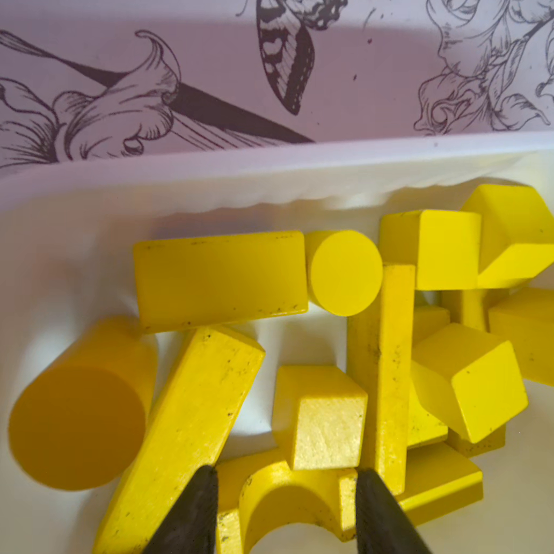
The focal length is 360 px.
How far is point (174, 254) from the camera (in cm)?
11.7
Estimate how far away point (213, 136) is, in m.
0.146
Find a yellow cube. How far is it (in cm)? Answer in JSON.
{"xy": [548, 320], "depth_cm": 14.6}
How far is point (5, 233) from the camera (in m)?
0.083
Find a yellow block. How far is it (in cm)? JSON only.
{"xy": [237, 278], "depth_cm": 12.2}
